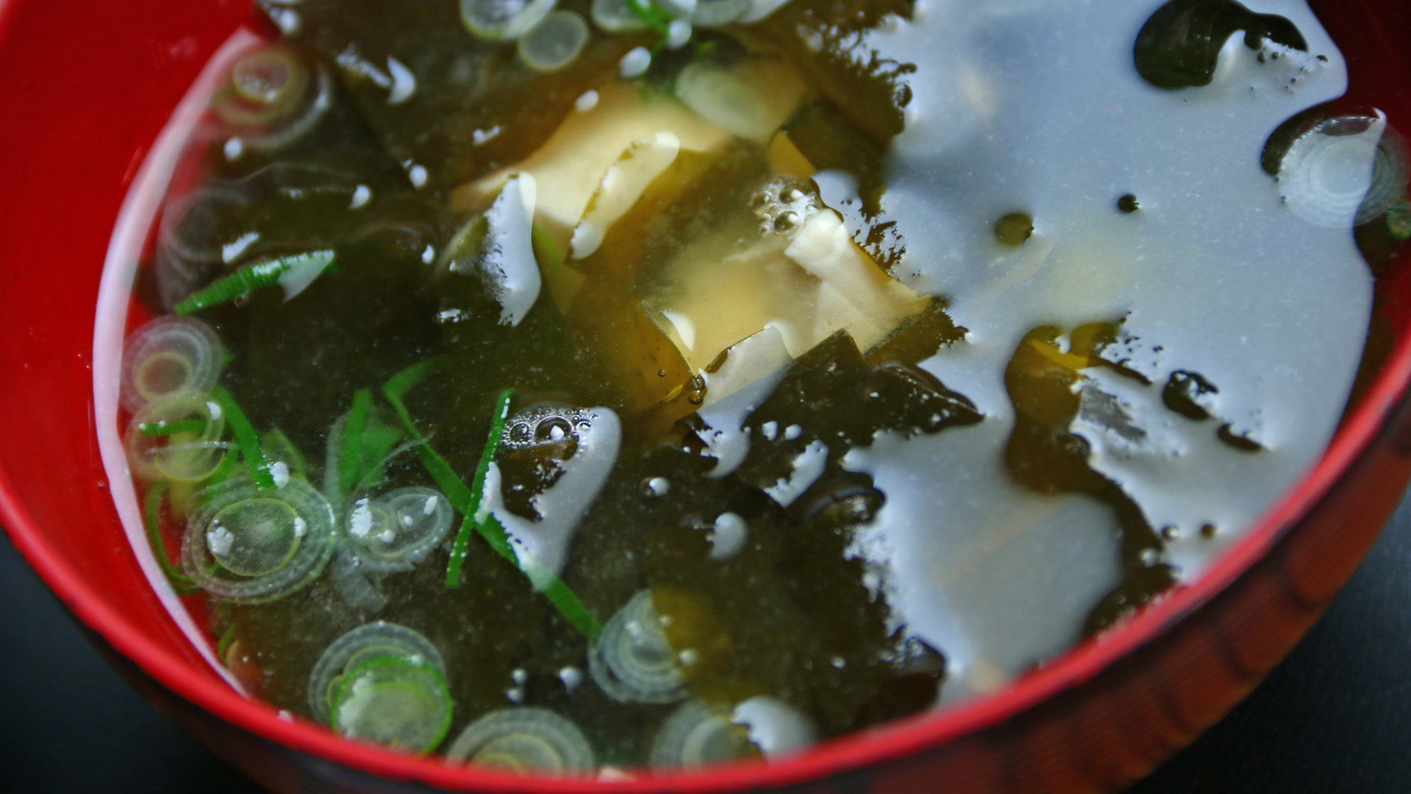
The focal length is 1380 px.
Q1. Where along the depth axis is the spot at (250, 44), counting from the camera in cm? Number only.
A1. 13.0

Q2. How far away does the sliced green onion ring at (257, 540) sit from the point where this was shot in cm? Number only.
A2. 10.5

Q3. What's the camera depth reading for the pale yellow tofu at (595, 153) in cm? Number only.
A3. 11.8

Q4. Judging from the image, how far is the green chive strip at (473, 499) from the sliced green onion ring at (257, 540) in cm? Number only.
A4. 1.7

Q5. Estimate how far from the lens the green chive strip at (473, 499) is. In cm, please. Number only.
A5. 10.3

Q6. What is the depth value of the spot at (422, 604) in cm? Number only.
A6. 10.1

Q7. Based on this photo, what's the distance between the pale yellow tofu at (595, 153) and the spot at (250, 44) in cm? Number only.
A7. 3.8

